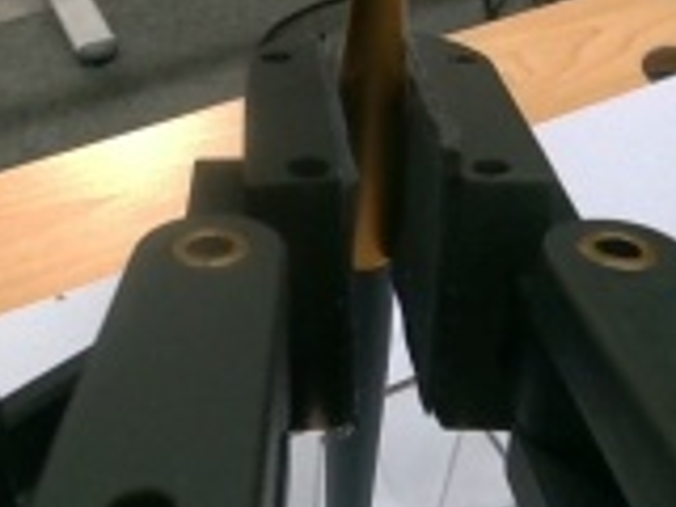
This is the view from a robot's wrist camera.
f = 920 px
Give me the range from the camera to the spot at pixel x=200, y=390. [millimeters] 63 mm
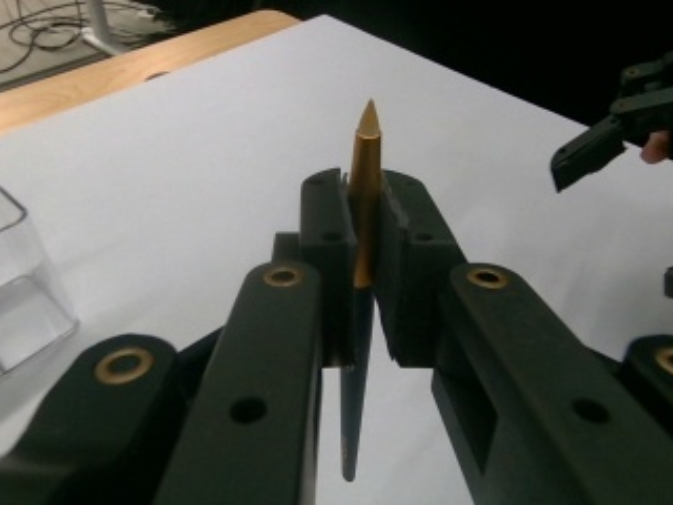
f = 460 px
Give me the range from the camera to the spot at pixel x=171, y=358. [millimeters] 63 mm
